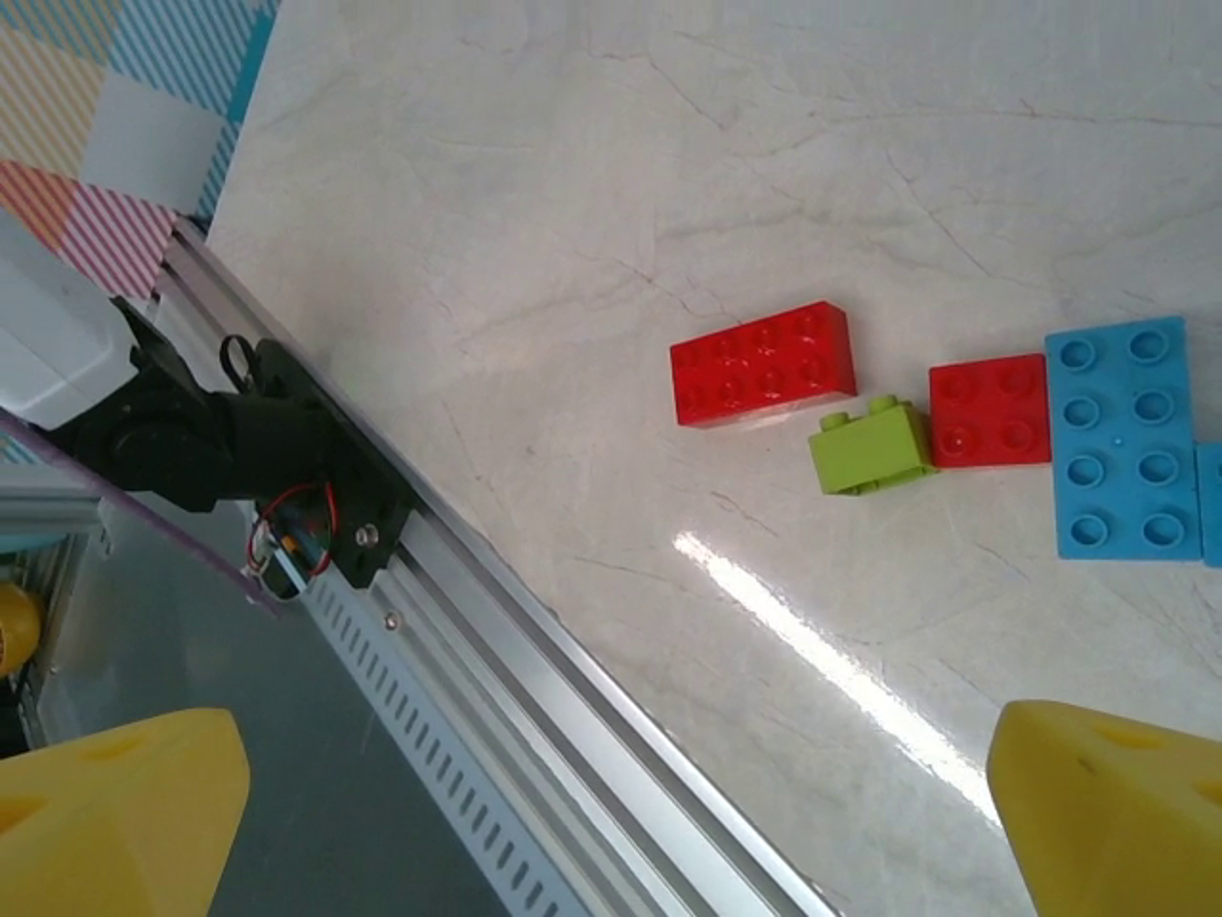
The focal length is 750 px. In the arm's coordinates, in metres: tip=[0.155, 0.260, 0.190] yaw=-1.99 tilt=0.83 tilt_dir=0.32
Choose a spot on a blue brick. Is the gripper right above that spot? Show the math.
Blue brick: at (1117, 377)
Spot straight below the gripper: (956, 621)
Error right in the image ≈ 0.049 m
Error up in the image ≈ 0.068 m
Image right, in the arm's axes = (cos(yaw), sin(yaw)) = (cos(-1.99), sin(-1.99)) = (-0.407, -0.913)
Image up, in the arm's axes = (-sin(yaw), cos(yaw)) = (0.913, -0.407)
Move = error right × image right + error up × image up = 0.049 × (-0.407, -0.913) + 0.068 × (0.913, -0.407) = (0.042, -0.072) m
Goal = tip + move = (0.155, 0.260) + (0.042, -0.072) = (0.197, 0.188) m
Distance to move = √(0.042² + (-0.072)²) = 0.083 m
Lined up (within 0.02 m)? 0.083 ≥ 0.02, so no
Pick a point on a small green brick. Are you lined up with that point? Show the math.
Small green brick: at (867, 453)
Spot straight below the gripper: (956, 621)
Error right in the image ≈ -0.016 m
Error up in the image ≈ 0.052 m
Image right, in the arm's axes = (cos(yaw), sin(yaw)) = (cos(-1.99), sin(-1.99)) = (-0.407, -0.913)
Image up, in the arm's axes = (-sin(yaw), cos(yaw)) = (0.913, -0.407)
Move = error right × image right + error up × image up = -0.016 × (-0.407, -0.913) + 0.052 × (0.913, -0.407) = (0.054, -0.007) m
Goal = tip + move = (0.155, 0.260) + (0.054, -0.007) = (0.209, 0.253) m
Distance to move = √(0.054² + (-0.007)²) = 0.054 m
Lined up (within 0.02 m)? 0.054 ≥ 0.02, so no
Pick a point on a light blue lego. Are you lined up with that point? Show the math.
Light blue lego: at (1211, 449)
Spot straight below the gripper: (956, 621)
Error right in the image ≈ 0.067 m
Error up in the image ≈ 0.046 m
Image right, in the arm's axes = (cos(yaw), sin(yaw)) = (cos(-1.99), sin(-1.99)) = (-0.407, -0.913)
Image up, in the arm's axes = (-sin(yaw), cos(yaw)) = (0.913, -0.407)
Move = error right × image right + error up × image up = 0.067 × (-0.407, -0.913) + 0.046 × (0.913, -0.407) = (0.015, -0.080) m
Goal = tip + move = (0.155, 0.260) + (0.015, -0.080) = (0.170, 0.180) m
Distance to move = √(0.015² + (-0.080)²) = 0.081 m
Lined up (within 0.02 m)? 0.081 ≥ 0.02, so no
